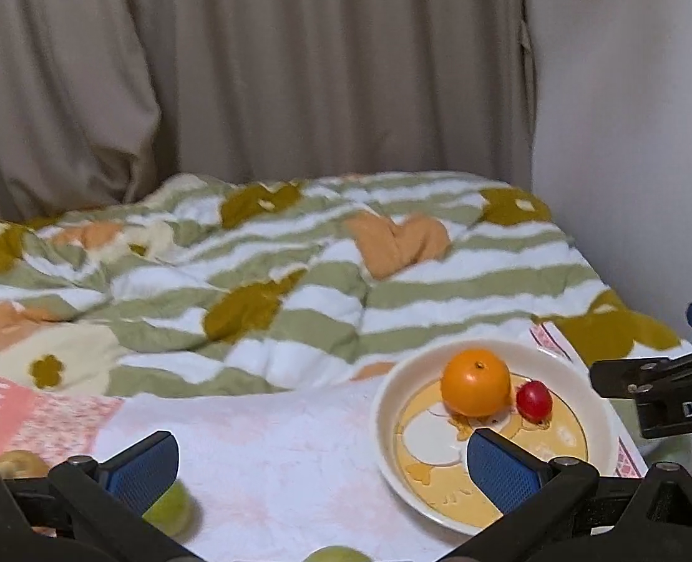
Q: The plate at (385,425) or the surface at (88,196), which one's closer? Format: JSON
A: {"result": "plate at (385,425)"}
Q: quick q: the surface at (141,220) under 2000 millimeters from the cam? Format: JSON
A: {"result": true}
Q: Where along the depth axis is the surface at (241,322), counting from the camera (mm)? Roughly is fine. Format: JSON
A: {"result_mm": 783}
